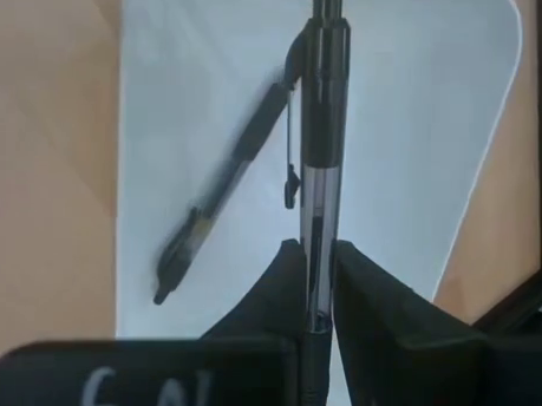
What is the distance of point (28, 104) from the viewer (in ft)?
0.510

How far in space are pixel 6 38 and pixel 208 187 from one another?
103mm

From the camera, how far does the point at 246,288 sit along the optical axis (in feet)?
0.777

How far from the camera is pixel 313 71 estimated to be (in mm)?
84

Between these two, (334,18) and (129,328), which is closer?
(334,18)

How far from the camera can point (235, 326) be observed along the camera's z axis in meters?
0.061

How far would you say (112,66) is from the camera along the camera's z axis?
162 mm

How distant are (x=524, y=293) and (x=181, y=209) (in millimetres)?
367

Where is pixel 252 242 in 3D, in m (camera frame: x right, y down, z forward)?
(-0.011, 0.023, 0.225)

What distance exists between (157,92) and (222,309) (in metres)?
0.133

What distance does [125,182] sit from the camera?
0.600ft

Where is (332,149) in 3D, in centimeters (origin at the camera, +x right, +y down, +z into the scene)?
(1.4, -1.3, 8.9)

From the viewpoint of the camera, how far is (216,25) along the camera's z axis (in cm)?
17.1

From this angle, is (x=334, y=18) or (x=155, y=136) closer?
(x=334, y=18)

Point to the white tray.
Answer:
(420, 168)

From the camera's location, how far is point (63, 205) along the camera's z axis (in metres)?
0.176

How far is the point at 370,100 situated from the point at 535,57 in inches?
5.67
